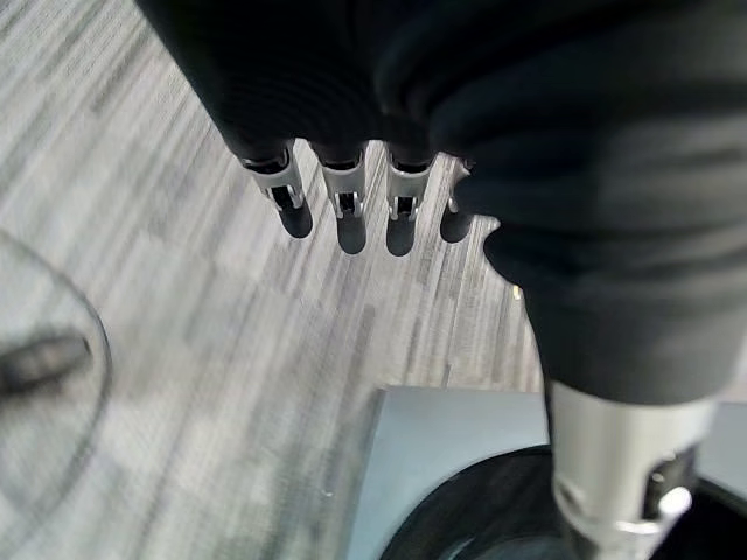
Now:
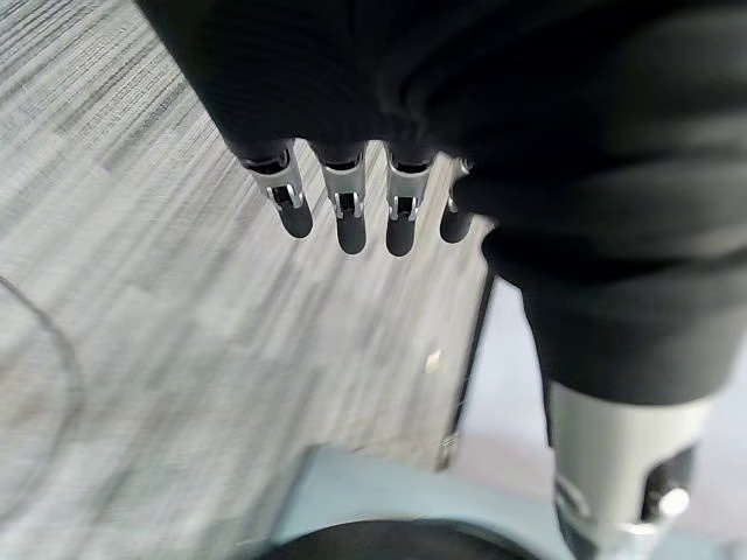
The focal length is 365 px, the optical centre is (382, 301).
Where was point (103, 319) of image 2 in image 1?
[121, 272]
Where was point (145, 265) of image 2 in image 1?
[153, 211]
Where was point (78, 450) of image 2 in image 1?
[124, 407]
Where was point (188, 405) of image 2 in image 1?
[232, 355]
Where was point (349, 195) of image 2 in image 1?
on the gripper
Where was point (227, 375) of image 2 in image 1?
[268, 320]
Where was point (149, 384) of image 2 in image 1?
[185, 335]
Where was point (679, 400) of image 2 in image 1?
on the gripper
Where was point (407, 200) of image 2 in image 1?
on the gripper
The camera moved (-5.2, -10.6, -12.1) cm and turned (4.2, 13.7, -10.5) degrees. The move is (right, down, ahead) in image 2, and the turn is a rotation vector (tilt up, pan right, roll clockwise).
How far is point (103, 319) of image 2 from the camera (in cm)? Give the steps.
Match in image 1: (121, 272)
Lens distortion: small
Corrected for the turn = (121, 272) rotated by (-4.2, -13.7, 10.5) degrees = (-27, 228)
Parallax in x = -27 - 103 = -130 px
Pixels from centre = -27 - 382 = -409 px
Depth = (focal length × move right - pixels from centre × move ahead) / parallax = (365 × (-5.2) - (-409) × (-12.1)) / (-130) = (-1898 - 4948.9) / (-130) = -6846.9 / (-130) = 52.7 cm
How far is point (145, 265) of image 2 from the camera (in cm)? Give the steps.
Match in image 1: (153, 211)
Lens distortion: small
Corrected for the turn = (153, 211) rotated by (-4.2, -13.7, 10.5) degrees = (38, 168)
Parallax in x = 38 - 145 = -107 px
Pixels from centre = 38 - 382 = -344 px
Depth = (focal length × move right - pixels from centre × move ahead) / parallax = (365 × (-5.2) - (-344) × (-12.1)) / (-107) = (-1898 - 4162.4) / (-107) = -6060.4 / (-107) = 56.6 cm
